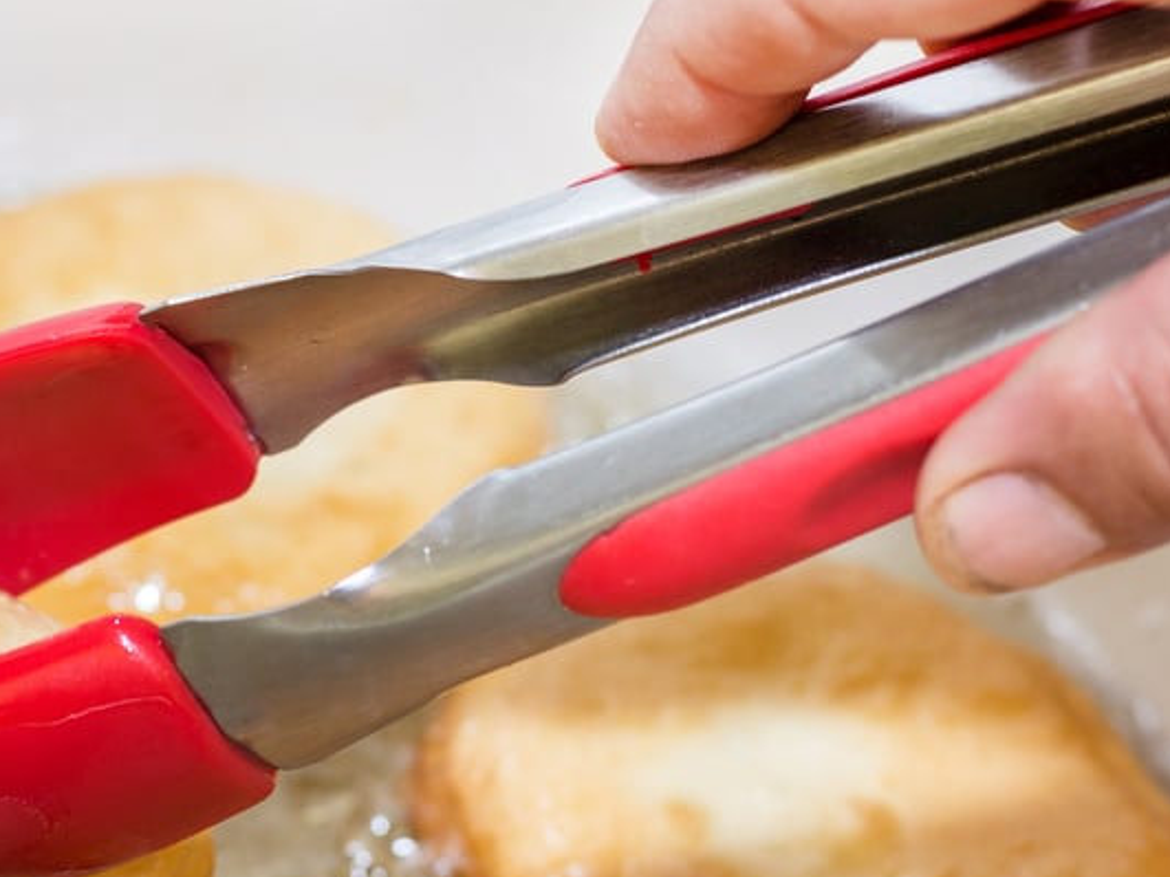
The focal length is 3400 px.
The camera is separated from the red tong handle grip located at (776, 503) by twelve inches.
